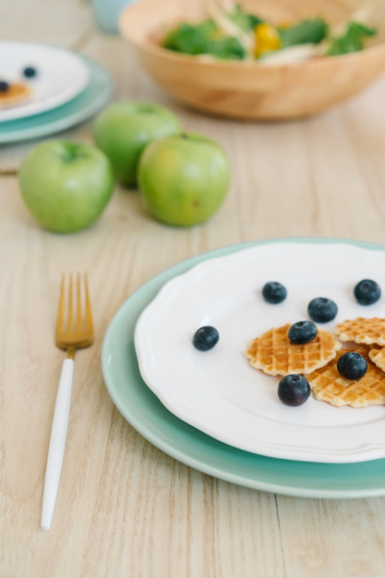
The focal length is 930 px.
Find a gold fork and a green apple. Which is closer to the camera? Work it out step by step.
Gold fork: at (66, 340), depth ≈ 65.9 cm
Green apple: at (65, 184), depth ≈ 75.5 cm
Compare the depths: 65.9 < 75.5
Closer: gold fork
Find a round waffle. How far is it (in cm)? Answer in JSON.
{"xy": [291, 354], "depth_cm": 60.1}
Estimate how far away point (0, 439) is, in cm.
59.2
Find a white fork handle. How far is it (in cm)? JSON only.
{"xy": [56, 442], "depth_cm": 57.4}
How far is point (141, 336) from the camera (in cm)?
61.1
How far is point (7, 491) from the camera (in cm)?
55.9
